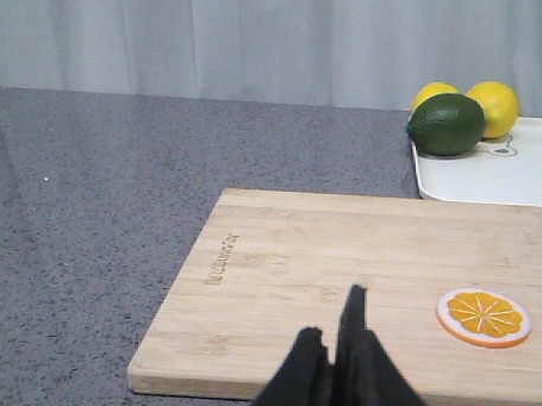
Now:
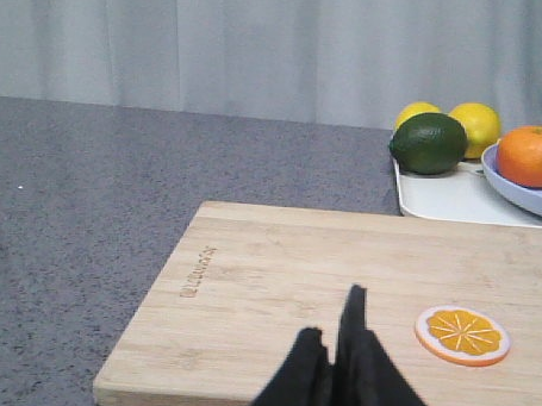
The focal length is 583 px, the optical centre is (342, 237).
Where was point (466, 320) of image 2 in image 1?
[487, 303]
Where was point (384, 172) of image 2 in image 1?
[402, 154]
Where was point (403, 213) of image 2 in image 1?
[422, 196]
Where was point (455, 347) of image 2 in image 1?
[476, 329]
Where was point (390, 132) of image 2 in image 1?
[407, 114]
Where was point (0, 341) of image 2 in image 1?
[36, 330]
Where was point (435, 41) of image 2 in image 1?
[451, 19]
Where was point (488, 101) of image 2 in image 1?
[507, 80]
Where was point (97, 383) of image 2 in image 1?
[130, 370]
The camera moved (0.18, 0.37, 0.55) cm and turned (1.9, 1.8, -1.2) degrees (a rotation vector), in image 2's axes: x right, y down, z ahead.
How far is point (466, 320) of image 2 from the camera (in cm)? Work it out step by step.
Match in image 1: (487, 303)
Lens distortion: small
Corrected for the turn = (487, 303) rotated by (-1.9, -1.8, 1.2) degrees = (467, 325)
Disparity in y = 325 − 320 = 5 px, too small to triangulate
Depth by eye ≈ 37.7 cm
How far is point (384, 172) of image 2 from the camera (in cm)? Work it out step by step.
Match in image 1: (402, 154)
Lens distortion: small
Corrected for the turn = (402, 154) rotated by (-1.9, -1.8, 1.2) degrees = (385, 175)
Disparity in y = 175 − 172 = 3 px, too small to triangulate
Depth by eye ≈ 66.5 cm
